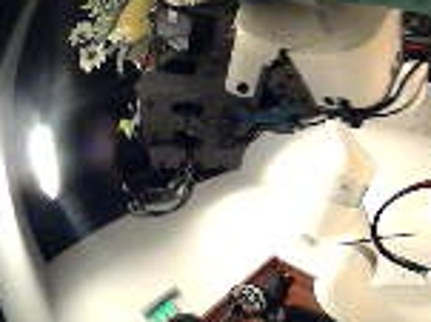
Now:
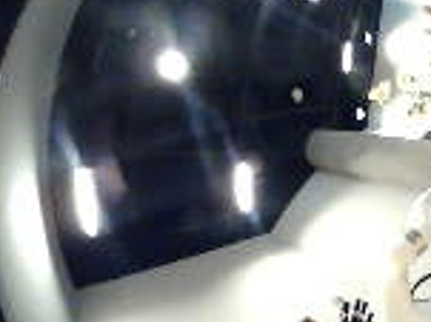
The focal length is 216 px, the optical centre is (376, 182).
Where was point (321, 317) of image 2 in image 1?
[287, 255]
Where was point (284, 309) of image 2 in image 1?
[249, 248]
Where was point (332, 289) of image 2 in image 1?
[297, 224]
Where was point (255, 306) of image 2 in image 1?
[220, 247]
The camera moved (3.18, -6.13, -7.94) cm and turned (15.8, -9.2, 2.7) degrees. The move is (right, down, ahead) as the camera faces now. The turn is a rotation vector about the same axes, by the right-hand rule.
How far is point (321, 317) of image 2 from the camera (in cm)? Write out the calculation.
Match in image 1: (287, 255)
Lens distortion: too large to triangulate
Depth by eye ≈ 172.1 cm
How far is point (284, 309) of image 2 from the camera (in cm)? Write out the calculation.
Match in image 1: (249, 248)
Lens distortion: too large to triangulate
Depth by eye ≈ 172.9 cm
